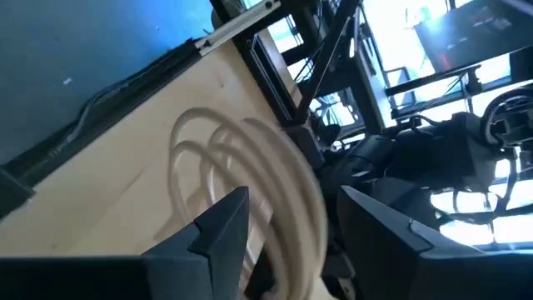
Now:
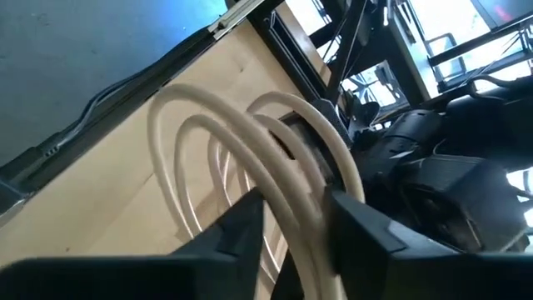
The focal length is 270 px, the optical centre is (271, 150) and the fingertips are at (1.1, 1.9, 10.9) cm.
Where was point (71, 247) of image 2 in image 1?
[58, 244]
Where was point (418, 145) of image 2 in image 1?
[373, 166]
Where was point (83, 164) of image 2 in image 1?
[78, 162]
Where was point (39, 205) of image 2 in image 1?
[40, 201]
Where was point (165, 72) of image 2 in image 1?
[154, 82]
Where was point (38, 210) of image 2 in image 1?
[38, 206]
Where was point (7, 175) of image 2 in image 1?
[14, 174]
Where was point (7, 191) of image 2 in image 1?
[18, 188]
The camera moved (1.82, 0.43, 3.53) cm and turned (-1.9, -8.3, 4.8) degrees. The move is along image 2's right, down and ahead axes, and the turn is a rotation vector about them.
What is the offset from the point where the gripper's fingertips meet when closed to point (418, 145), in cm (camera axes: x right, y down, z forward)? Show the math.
In image 1: (373, 166)
Lens distortion: small
With the camera's turn undone = (373, 166) rotated by (1.9, 8.3, -4.8) degrees = (421, 147)
Parallax in x = 421 - 418 = 3 px, too small to triangulate
Depth by eye ≈ 19.2 cm
Right of the camera = (x - centre x) * depth / focal length = (418 - 271) * 19.2 / 270 = 10.5 cm
Down from the camera = (y - centre y) * depth / focal length = (145 - 150) * 19.2 / 270 = -0.4 cm
From the fingertips = (right, down, depth) - fingertips = (10.5, -0.4, 19.2) - (1.1, 1.9, 10.9) = (9.4, -2.3, 8.3) cm
Between the fingers? no
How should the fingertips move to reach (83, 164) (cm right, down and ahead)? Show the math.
In image 1: (78, 162)
Lens distortion: small
With the camera's turn undone = (78, 162) rotated by (1.9, 8.3, -4.8) degrees = (133, 166)
Parallax in x = 133 - 83 = 50 px
Pixels from centre = 133 - 271 = -138 px
Depth = (focal length * move right - pixels from centre * move ahead) / parallax = (270 * 1.82 - (-138) * 3.53) / 50 = (491.4 - (-487.14)) / 50 = 978.54 / 50 = 19.6 cm
Right of the camera ≈ -13.8 cm
Down from the camera ≈ 1.1 cm
From the fingertips = (right, down, depth) - fingertips = (-13.8, 1.1, 19.6) - (1.1, 1.9, 10.9) = (-14.9, -0.8, 8.7) cm
Between the fingers? no
